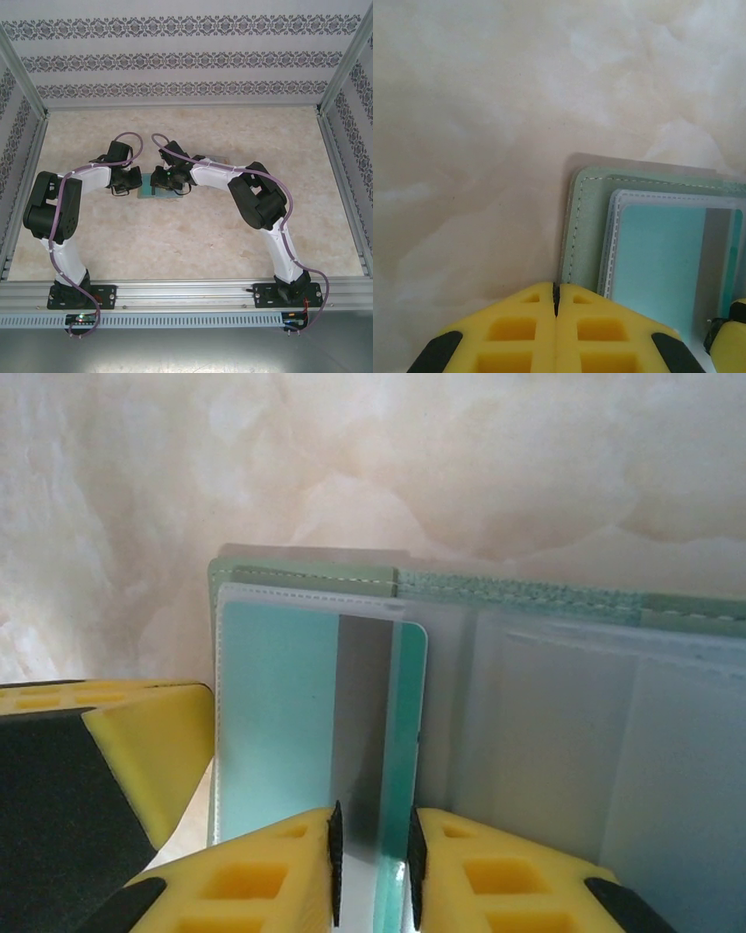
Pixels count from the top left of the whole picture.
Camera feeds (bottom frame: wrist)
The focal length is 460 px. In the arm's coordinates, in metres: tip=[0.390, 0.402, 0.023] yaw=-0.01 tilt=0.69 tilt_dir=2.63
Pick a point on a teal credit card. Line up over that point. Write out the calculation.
Teal credit card: at (273, 711)
Spot straight below the gripper: (387, 823)
Gap right in the picture ≈ -0.032 m
Gap up in the picture ≈ 0.021 m
Picture right, in the arm's axes = (cos(yaw), sin(yaw)) = (cos(-0.01), sin(-0.01)) = (1.000, -0.010)
Picture up, in the arm's axes = (-sin(yaw), cos(yaw)) = (0.010, 1.000)
Move = gap right × picture right + gap up × picture up = -0.032 × (1.000, -0.010) + 0.021 × (0.010, 1.000) = (-0.032, 0.021) m
Target = tip + move = (0.390, 0.402) + (-0.032, 0.021) = (0.358, 0.423) m
Length of the move = √((-0.032)² + 0.021²) = 0.038 m
Lined up before moving (within 0.02 m)? 0.038 ≥ 0.02, so no
